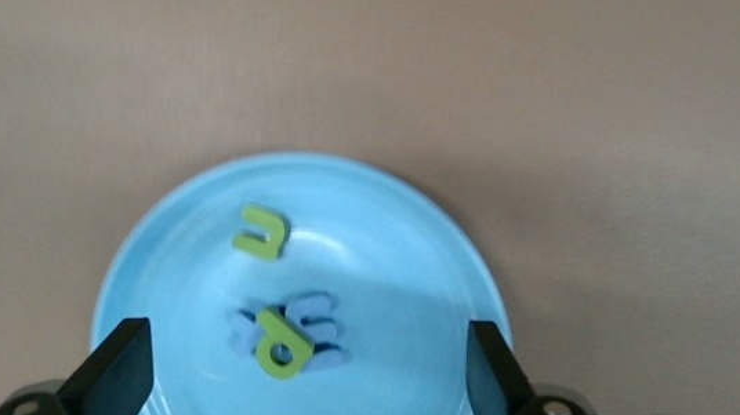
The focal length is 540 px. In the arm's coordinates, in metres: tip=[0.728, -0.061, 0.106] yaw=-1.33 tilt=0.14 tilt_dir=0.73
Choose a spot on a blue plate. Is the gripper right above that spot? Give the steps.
Blue plate: at (401, 268)
Going straight down, the gripper lands at: (336, 279)
Gap right in the picture ≈ 0.032 m
Gap up in the picture ≈ 0.006 m
Picture right, in the arm's axes = (cos(yaw), sin(yaw)) = (cos(-1.33), sin(-1.33)) = (0.238, -0.971)
Picture up, in the arm's axes = (-sin(yaw), cos(yaw)) = (0.971, 0.238)
Move = gap right · picture right + gap up · picture up = 0.032 · (0.238, -0.971) + 0.006 · (0.971, 0.238) = (0.013, -0.030) m
New position = tip + move = (0.728, -0.061) + (0.013, -0.030) = (0.741, -0.091) m
Distance to move = √(0.013² + (-0.030)²) = 0.033 m
Lined up (within 0.02 m)? 0.033 ≥ 0.02, so no
